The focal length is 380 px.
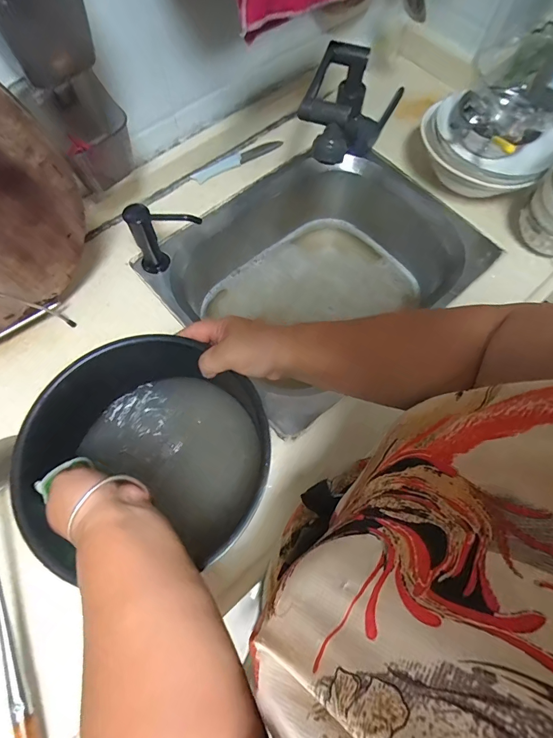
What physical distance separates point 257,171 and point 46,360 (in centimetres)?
51.2

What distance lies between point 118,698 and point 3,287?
1.567 ft

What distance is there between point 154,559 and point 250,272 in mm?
626

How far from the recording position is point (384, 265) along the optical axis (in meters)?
0.815

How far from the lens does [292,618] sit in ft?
0.712

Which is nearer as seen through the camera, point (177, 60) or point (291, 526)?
point (291, 526)

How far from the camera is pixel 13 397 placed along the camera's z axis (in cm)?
54.6

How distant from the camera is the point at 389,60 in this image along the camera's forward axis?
0.888 m

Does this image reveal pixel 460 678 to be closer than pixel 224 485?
Yes

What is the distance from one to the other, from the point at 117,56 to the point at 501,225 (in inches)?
25.80

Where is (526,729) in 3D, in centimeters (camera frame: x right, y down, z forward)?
(7.8, 11.2, 11.7)

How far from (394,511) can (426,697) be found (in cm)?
10.7

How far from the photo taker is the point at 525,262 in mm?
644

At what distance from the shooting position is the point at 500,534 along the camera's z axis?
18.9 centimetres

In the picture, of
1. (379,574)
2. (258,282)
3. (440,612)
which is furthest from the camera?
(258,282)

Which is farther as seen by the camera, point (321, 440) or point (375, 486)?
point (321, 440)

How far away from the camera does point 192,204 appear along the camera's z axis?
0.695 metres

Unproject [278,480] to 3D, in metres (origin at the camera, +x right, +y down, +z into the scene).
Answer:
(0.003, 0.148, 0.499)

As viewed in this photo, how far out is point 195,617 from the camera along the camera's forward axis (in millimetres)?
249

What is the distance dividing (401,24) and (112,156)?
693 millimetres

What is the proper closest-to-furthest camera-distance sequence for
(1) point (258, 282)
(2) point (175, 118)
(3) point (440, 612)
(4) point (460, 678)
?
1. (4) point (460, 678)
2. (3) point (440, 612)
3. (2) point (175, 118)
4. (1) point (258, 282)

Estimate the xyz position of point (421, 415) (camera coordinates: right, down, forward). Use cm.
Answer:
(11.3, 3.6, 29.3)

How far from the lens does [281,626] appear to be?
0.220 metres
